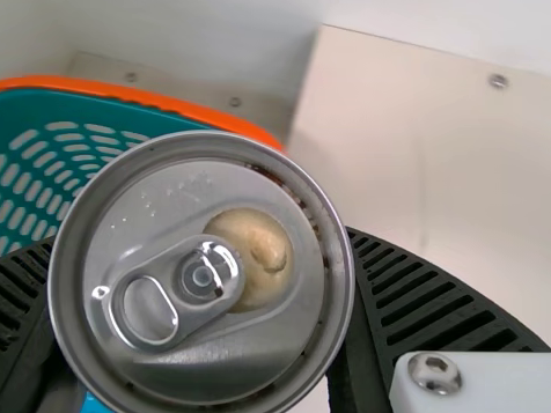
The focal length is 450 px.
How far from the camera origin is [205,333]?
87 millimetres

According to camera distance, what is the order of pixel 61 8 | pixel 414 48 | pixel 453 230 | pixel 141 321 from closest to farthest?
1. pixel 141 321
2. pixel 453 230
3. pixel 414 48
4. pixel 61 8

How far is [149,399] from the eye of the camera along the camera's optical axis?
0.085 m

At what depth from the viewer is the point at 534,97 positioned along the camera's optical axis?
418mm

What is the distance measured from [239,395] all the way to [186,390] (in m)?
0.010

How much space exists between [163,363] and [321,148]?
32.2 centimetres

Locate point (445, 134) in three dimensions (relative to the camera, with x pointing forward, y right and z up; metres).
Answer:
(0.402, 0.147, 0.063)

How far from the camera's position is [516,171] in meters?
0.395

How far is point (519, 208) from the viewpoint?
385mm

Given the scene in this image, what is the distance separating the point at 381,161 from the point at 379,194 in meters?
0.031

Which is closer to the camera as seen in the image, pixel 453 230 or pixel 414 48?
pixel 453 230

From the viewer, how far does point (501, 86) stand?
420mm

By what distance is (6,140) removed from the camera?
1.182 feet

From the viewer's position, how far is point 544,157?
0.400m

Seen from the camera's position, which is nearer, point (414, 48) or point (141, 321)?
point (141, 321)

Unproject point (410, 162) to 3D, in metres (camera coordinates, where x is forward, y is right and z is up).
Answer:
(0.392, 0.114, 0.038)

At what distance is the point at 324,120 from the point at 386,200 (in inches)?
3.44
